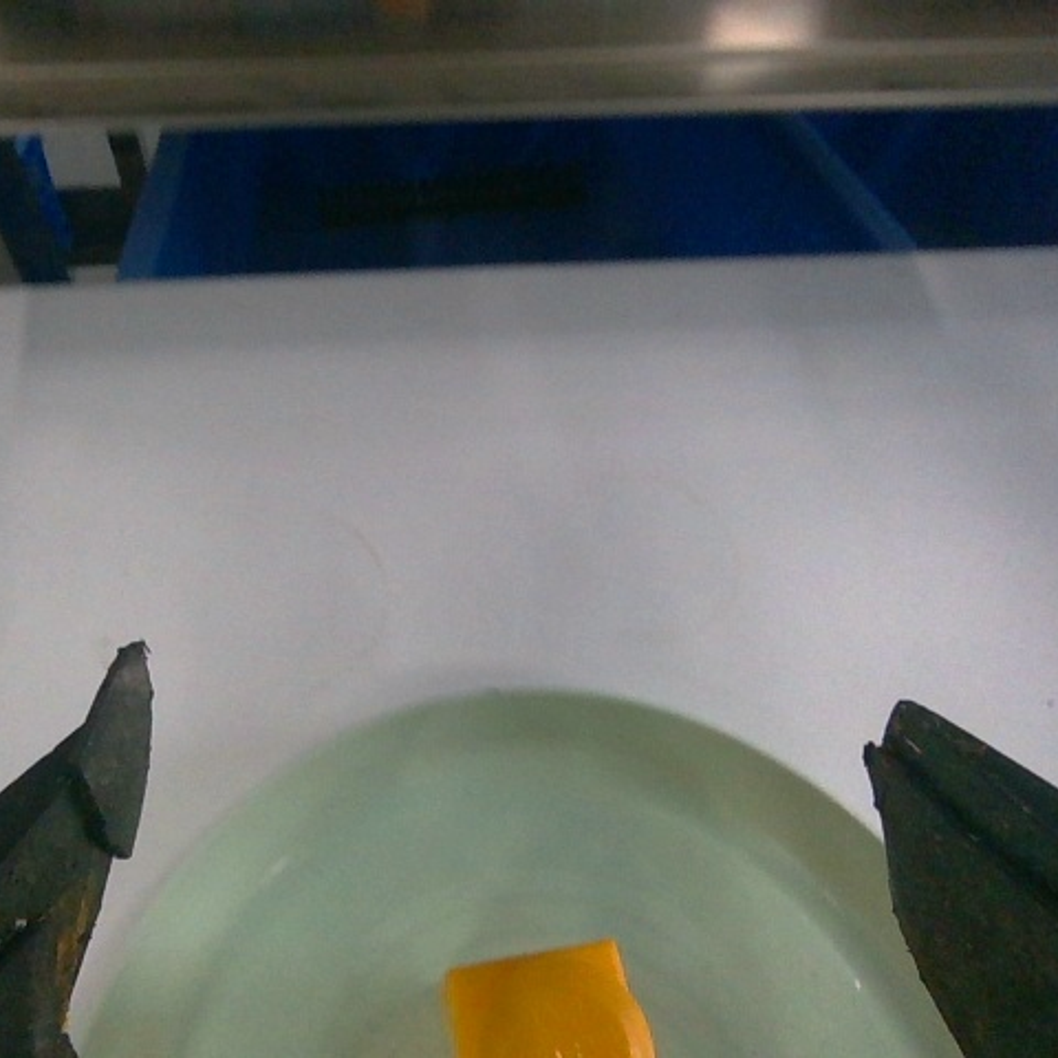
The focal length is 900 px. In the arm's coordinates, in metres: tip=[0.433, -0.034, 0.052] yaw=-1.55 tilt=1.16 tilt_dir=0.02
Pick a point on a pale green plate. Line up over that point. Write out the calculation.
Pale green plate: at (501, 825)
Where the gripper would land: (477, 949)
Error right in the picture: about 0.007 m
Error up in the picture: about 0.025 m
Picture right, in the arm's axes = (cos(yaw), sin(yaw)) = (cos(-1.55), sin(-1.55)) = (0.021, -1.000)
Picture up, in the arm's axes = (-sin(yaw), cos(yaw)) = (1.000, 0.021)
Move = error right * picture right + error up * picture up = 0.007 * (0.021, -1.000) + 0.025 * (1.000, 0.021) = (0.025, -0.006) m
Goal = tip + move = (0.433, -0.034) + (0.025, -0.006) = (0.458, -0.040) m
Length of the move = sqrt(0.025^2 + (-0.006)^2) = 0.026 m
Already lined up (within 0.02 m)? 0.026 >= 0.02, so no
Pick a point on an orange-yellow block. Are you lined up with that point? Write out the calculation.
Orange-yellow block: at (545, 1003)
Where the gripper would land: (477, 949)
Error right in the picture: about 0.008 m
Error up in the picture: about -0.018 m
Picture right, in the arm's axes = (cos(yaw), sin(yaw)) = (cos(-1.55), sin(-1.55)) = (0.021, -1.000)
Picture up, in the arm's axes = (-sin(yaw), cos(yaw)) = (1.000, 0.021)
Move = error right * picture right + error up * picture up = 0.008 * (0.021, -1.000) + (-0.018) * (1.000, 0.021) = (-0.018, -0.008) m
Goal = tip + move = (0.433, -0.034) + (-0.018, -0.008) = (0.415, -0.042) m
Length of the move = sqrt((-0.018)^2 + (-0.008)^2) = 0.01970 m
Lined up (within 0.02 m)? 0.01970 < 0.02, so yes
